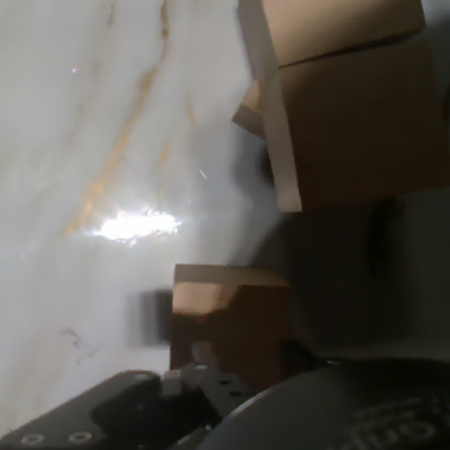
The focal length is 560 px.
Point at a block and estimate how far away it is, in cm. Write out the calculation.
Pixel: (230, 299)
Edges: (171, 323), (291, 331)
Apparent span = √((291 - 171)² + (331 - 323)²) = 120 px
Physical span ≈ 5.1 cm
Distance from the camera = focal length · physical span / apparent span = 560 · 5.1 / 120 = 23.8 cm
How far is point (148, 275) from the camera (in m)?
0.291
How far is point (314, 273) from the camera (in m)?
0.286
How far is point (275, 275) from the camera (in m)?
0.267
